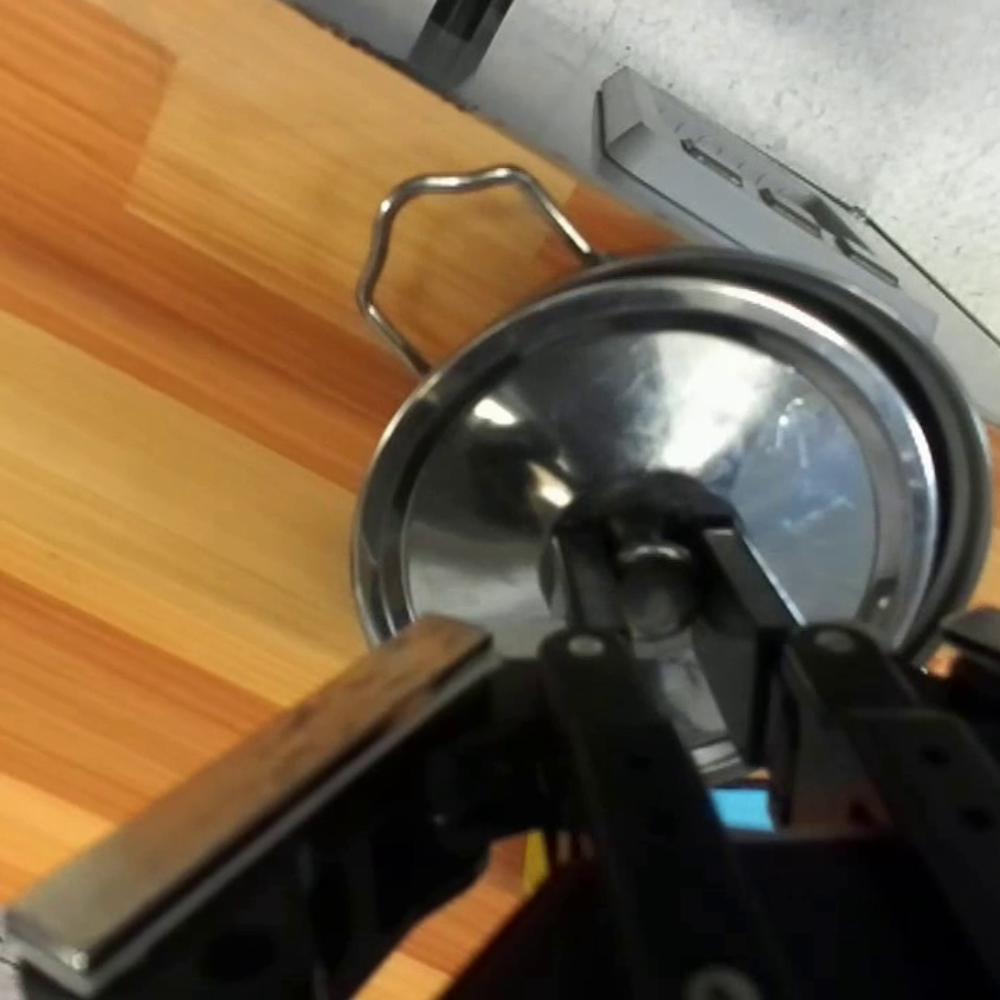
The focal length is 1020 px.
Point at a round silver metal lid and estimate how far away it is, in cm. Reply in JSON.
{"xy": [660, 372], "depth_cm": 17.0}
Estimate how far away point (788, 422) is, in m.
0.174
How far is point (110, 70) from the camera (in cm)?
17.5
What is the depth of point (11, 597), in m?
0.226
